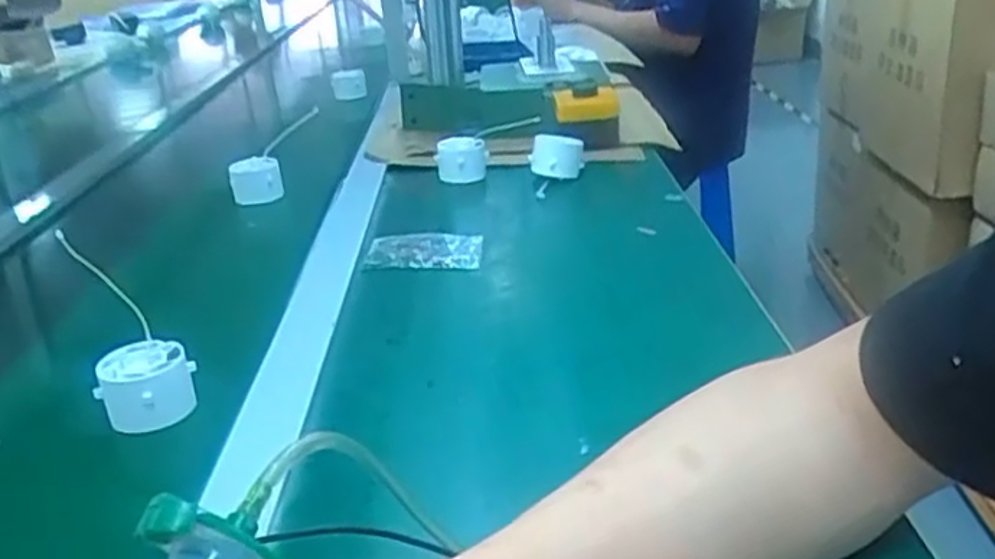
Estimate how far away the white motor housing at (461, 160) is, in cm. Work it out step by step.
Edges: (434, 158), (488, 158)
Actual size ≈ 5.6 cm
Size in the image = 488 - 434 = 54 px
Focal length ≈ 890 px
Distance = focal length * actual size / size in the image = 890 * 5.6 / 54 = 92.3 cm
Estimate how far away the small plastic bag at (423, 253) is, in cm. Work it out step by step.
Edges: (368, 250), (482, 252)
Actual size ≈ 9.7 cm
Size in the image = sqrt((482 - 368)^2 + (252 - 250)^2) = 114 px
Distance = focal length * actual size / size in the image = 890 * 9.7 / 114 = 75.7 cm
